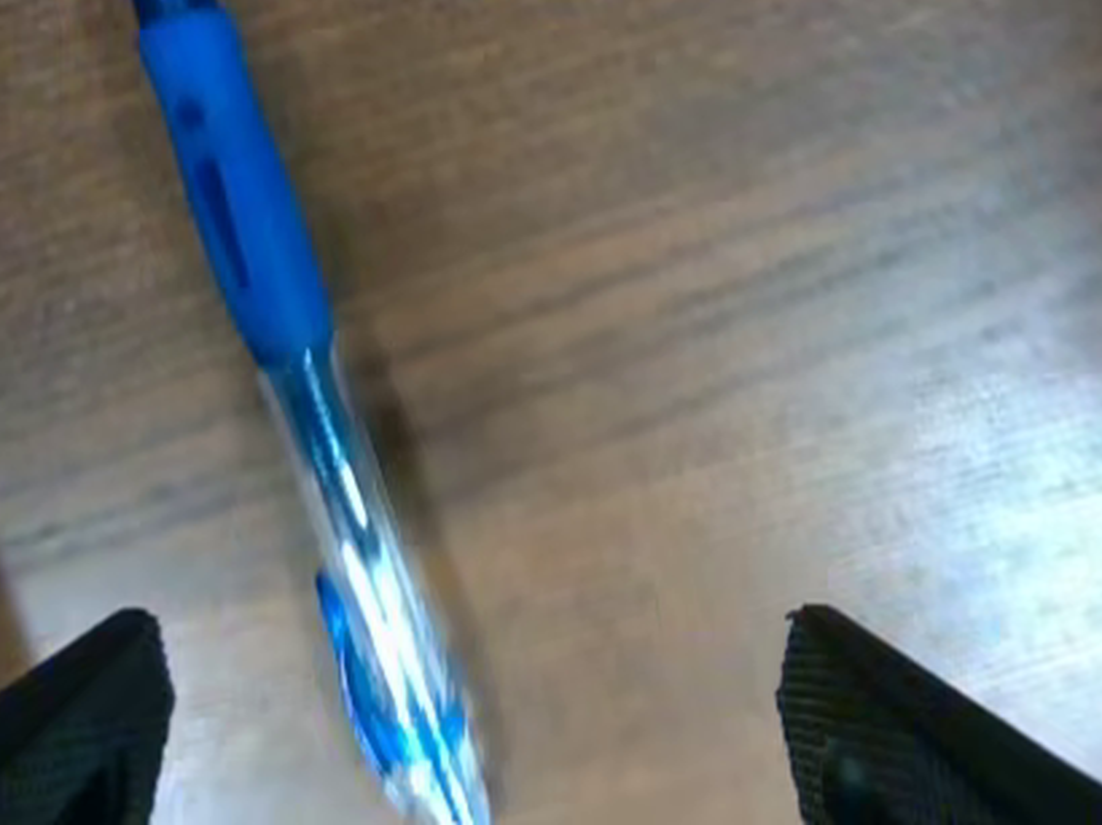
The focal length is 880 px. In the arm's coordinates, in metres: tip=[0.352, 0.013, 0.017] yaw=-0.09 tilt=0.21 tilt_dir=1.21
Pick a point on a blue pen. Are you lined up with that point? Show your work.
Blue pen: pixel (404, 694)
Going straight down, the gripper lands at: (466, 519)
Gap right in the picture ≈ -0.009 m
Gap up in the picture ≈ -0.023 m
Picture right, in the arm's axes = (cos(yaw), sin(yaw)) = (cos(-0.09), sin(-0.09)) = (0.996, -0.090)
Picture up, in the arm's axes = (-sin(yaw), cos(yaw)) = (0.090, 0.996)
Move = gap right · picture right + gap up · picture up = -0.009 · (0.996, -0.090) + (-0.023) · (0.090, 0.996) = (-0.011, -0.022) m
New position = tip + move = (0.352, 0.013) + (-0.011, -0.022) = (0.341, -0.009) m
Distance to move = √((-0.011)² + (-0.022)²) = 0.025 m
Lined up (within 0.02 m)? 0.025 ≥ 0.02, so no
